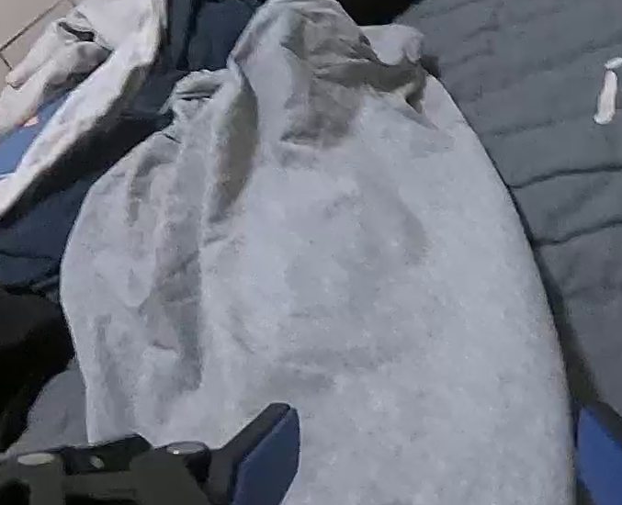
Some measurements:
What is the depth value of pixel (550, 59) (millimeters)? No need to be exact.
Around 439 millimetres.

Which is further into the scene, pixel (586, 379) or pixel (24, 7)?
Pixel (24, 7).

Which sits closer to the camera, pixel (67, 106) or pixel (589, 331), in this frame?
Pixel (589, 331).

